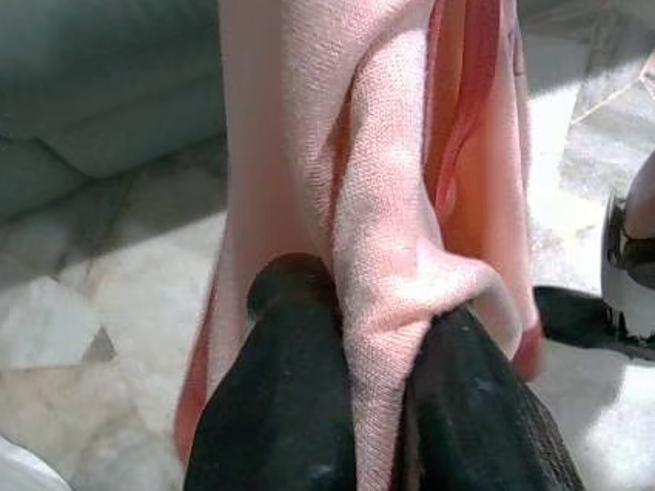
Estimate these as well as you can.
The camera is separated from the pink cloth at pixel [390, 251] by 3 in.
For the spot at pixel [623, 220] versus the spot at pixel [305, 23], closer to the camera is the spot at pixel [305, 23].
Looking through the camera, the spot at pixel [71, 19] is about 23 in away.
